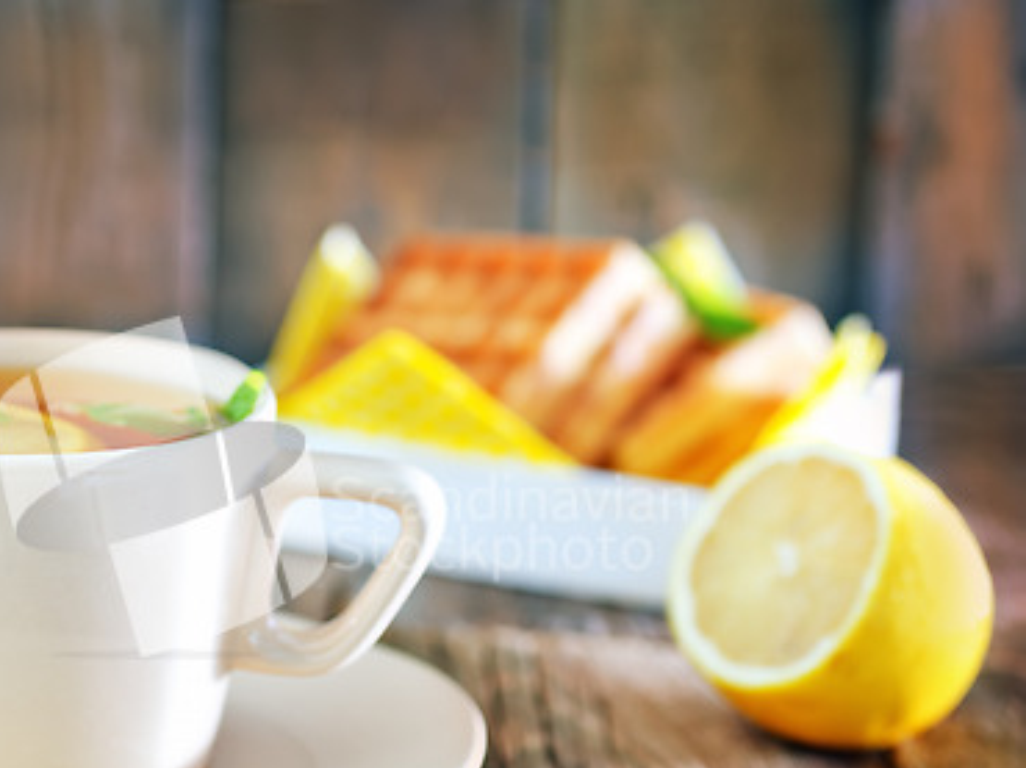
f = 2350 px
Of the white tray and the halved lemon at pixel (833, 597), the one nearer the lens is the halved lemon.
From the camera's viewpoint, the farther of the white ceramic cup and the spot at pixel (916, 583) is the spot at pixel (916, 583).
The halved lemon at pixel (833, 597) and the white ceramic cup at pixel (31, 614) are 176 millimetres apart.
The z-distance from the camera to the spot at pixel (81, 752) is 385 millimetres.
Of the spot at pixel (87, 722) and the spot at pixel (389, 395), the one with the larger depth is the spot at pixel (389, 395).
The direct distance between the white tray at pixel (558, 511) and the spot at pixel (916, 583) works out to 126 millimetres.
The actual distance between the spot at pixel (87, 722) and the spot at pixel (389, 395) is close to 280 millimetres.
